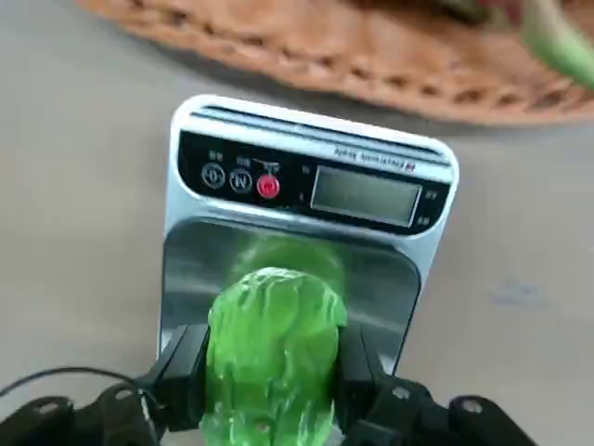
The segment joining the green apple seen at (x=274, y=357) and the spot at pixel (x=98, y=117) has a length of 7 inches.
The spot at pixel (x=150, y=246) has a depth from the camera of 9 inches.
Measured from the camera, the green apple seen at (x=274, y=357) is 4 inches away.
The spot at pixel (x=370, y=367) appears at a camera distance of 4 inches.
